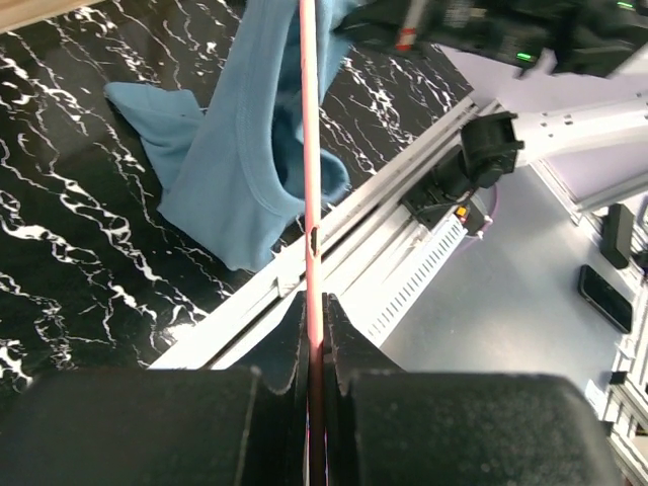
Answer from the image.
For the surface at (184,30) and the surface at (221,264), whose distance to the camera is larger?
the surface at (184,30)
quick q: the surface at (94,130) farther from cam than the surface at (169,34)? Write 1 for yes and 0 for no.
0
depth from camera for the surface at (150,320)
0.401 metres
How far does the camera sit from the surface at (425,412)?
0.032 metres
